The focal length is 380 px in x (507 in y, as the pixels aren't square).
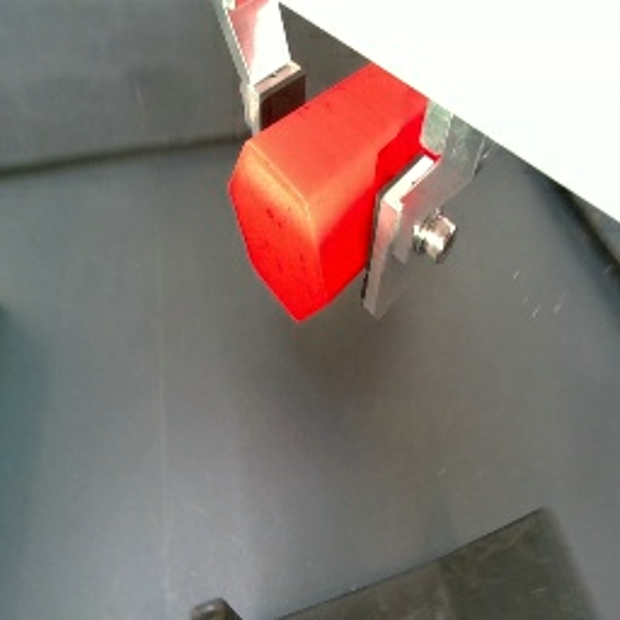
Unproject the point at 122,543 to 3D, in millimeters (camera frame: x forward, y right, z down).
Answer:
(146, -70, 67)

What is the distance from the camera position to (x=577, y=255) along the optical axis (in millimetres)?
222

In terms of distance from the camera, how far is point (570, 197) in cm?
23.5

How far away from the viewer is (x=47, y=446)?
0.16 metres

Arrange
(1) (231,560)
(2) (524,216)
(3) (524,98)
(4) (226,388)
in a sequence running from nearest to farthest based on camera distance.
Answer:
(3) (524,98)
(1) (231,560)
(4) (226,388)
(2) (524,216)

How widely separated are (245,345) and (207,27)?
6.10 inches

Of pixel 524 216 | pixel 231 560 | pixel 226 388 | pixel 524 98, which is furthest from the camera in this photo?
pixel 524 216

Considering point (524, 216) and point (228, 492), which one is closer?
point (228, 492)

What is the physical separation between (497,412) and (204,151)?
0.21 m

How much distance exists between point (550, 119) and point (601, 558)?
15.1 cm

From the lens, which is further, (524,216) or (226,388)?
(524,216)

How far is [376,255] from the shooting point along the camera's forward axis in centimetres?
11.6

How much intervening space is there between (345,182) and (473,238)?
0.14 meters

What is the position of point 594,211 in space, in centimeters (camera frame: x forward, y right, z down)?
(22.1, 17.2, -4.5)

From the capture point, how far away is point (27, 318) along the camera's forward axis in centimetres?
18.9

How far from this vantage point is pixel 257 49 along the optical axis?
135mm

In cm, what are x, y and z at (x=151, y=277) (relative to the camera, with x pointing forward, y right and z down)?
(20.3, -8.1, -1.4)

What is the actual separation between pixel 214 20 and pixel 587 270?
0.25 metres

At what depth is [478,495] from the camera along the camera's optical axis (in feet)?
0.52

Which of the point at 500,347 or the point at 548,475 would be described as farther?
the point at 500,347

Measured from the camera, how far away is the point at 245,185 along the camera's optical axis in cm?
12.5

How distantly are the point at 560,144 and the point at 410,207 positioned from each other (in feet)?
0.15

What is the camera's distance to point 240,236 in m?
0.22
